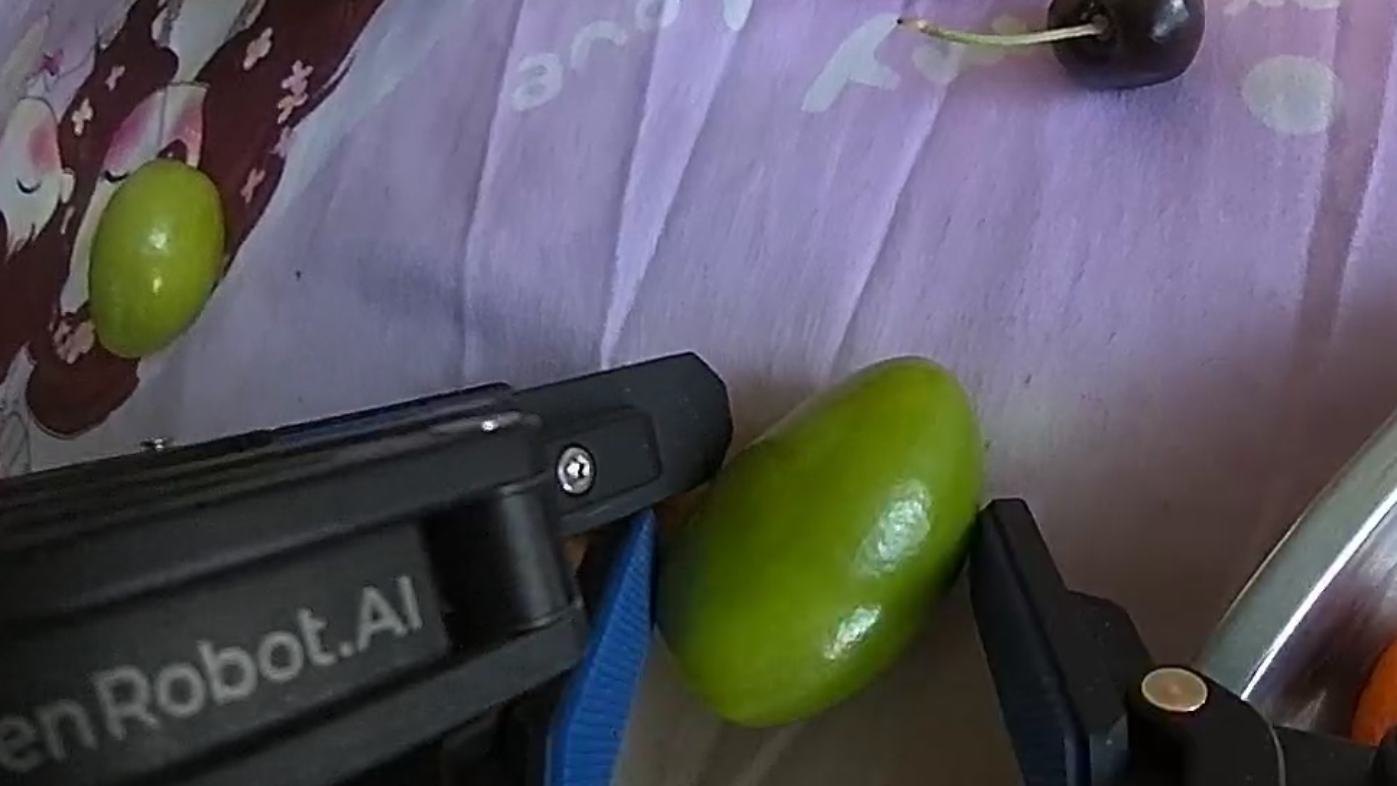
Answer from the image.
how long the large green fruit at pixel <816, 551> is?
5.2 cm
